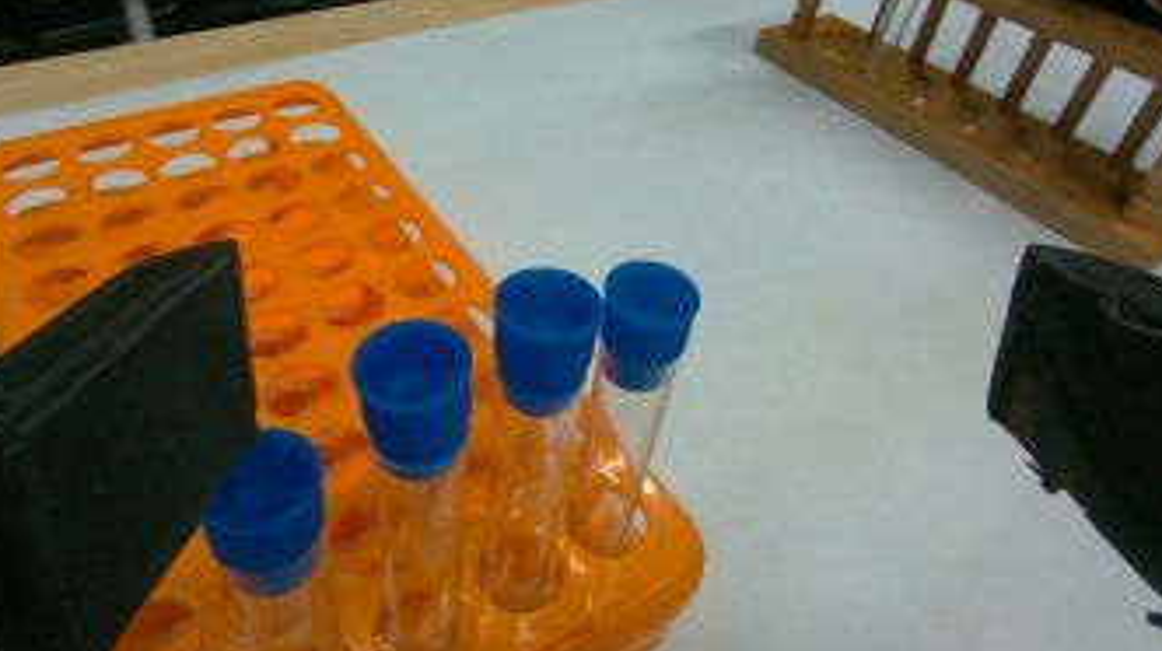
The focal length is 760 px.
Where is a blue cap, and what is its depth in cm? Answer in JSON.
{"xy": [411, 358], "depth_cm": 10.7}
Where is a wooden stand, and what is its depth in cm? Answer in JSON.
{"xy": [1118, 208], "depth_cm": 34.6}
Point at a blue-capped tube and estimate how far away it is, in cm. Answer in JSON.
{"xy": [649, 288], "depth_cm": 13.2}
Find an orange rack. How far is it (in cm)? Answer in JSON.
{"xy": [253, 166], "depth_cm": 26.0}
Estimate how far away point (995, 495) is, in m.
0.24
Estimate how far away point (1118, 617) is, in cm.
21.1
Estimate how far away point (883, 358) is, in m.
0.28
